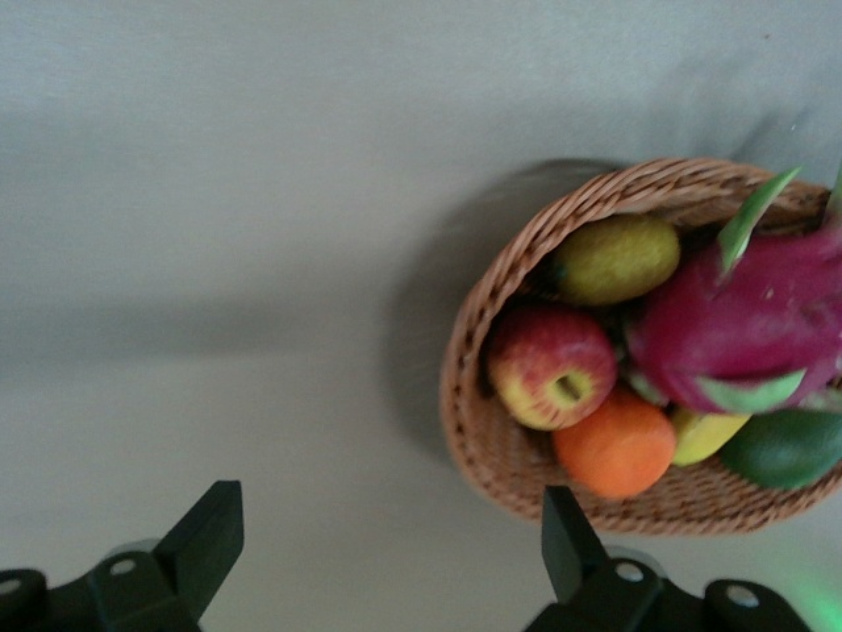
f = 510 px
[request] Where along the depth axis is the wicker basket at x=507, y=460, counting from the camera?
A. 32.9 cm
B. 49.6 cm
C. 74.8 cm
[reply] A
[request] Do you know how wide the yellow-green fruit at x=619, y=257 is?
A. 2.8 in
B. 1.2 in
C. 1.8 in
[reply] C
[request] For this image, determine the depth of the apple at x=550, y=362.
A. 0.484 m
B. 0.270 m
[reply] B
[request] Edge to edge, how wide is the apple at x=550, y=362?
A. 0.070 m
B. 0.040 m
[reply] A
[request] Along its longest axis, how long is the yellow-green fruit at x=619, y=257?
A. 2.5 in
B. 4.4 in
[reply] A
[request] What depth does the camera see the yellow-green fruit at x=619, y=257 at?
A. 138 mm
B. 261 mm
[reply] B
